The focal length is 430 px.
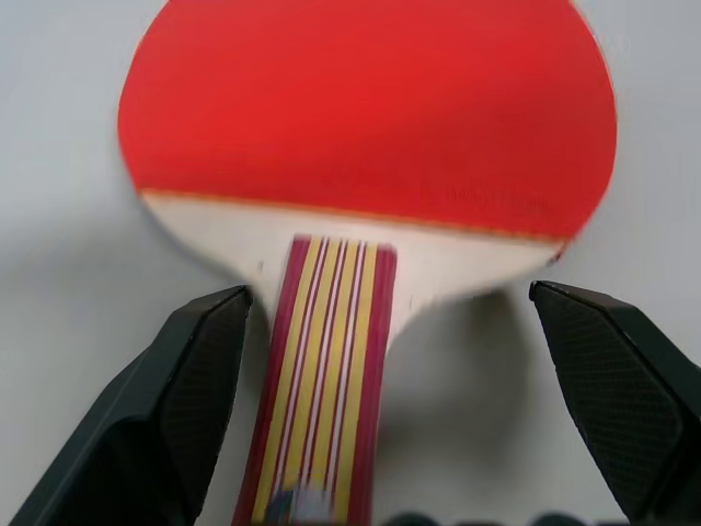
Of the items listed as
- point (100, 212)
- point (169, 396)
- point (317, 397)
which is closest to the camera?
point (169, 396)

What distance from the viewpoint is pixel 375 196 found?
0.378 ft

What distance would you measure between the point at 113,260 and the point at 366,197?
73 millimetres

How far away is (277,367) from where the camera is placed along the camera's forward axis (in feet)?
0.304

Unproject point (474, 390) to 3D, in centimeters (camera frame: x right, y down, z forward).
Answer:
(3.2, 3.2, 10.7)

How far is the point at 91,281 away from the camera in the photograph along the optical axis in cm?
11.8

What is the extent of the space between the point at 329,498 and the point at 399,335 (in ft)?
0.145

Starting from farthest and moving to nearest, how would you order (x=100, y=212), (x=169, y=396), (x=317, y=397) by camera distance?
(x=100, y=212), (x=317, y=397), (x=169, y=396)

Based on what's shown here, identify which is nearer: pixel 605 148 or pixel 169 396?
pixel 169 396

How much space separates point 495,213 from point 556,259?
21 mm

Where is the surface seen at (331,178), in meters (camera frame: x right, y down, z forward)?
(-0.004, -0.023, 0.117)

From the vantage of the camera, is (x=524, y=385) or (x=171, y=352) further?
(x=524, y=385)

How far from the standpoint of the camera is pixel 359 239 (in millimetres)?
109

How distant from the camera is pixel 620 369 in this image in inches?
2.76

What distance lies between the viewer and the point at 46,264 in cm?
12.1

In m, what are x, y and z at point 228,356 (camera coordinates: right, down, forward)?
(-0.022, 0.017, 0.080)

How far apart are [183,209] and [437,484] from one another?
0.093 m

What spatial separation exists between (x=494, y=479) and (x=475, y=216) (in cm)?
6.4

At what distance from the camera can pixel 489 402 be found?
0.106 metres

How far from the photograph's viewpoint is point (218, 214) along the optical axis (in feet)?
0.376

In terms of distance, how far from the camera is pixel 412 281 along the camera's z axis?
10.5 cm

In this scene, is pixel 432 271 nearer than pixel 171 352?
No

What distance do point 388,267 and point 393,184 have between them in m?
0.025
